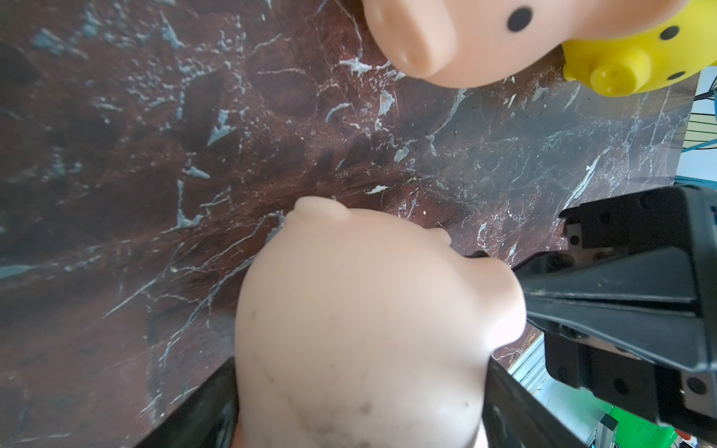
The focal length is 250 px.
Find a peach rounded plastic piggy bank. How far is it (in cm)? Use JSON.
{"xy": [374, 321], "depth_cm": 7.1}
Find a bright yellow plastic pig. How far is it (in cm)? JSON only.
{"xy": [641, 62], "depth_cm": 16.6}
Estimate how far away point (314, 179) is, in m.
0.143
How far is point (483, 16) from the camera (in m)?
0.080
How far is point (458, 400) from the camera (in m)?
0.073
